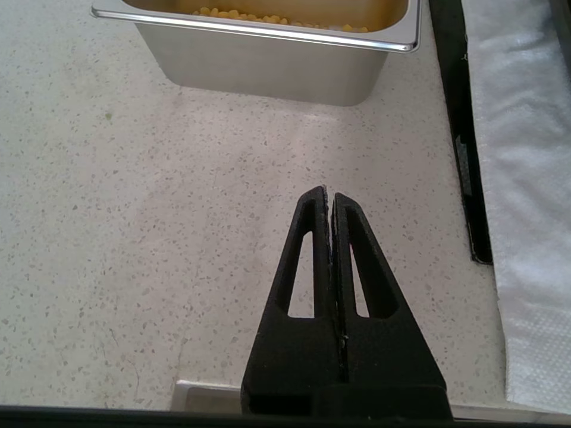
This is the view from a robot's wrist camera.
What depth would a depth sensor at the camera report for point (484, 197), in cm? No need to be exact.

Around 29 centimeters

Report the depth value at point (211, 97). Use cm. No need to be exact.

Around 35 centimeters

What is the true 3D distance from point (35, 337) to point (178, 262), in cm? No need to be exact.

Around 11 centimeters

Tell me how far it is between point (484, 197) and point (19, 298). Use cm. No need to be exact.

Around 35 centimeters

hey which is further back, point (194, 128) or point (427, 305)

Point (194, 128)

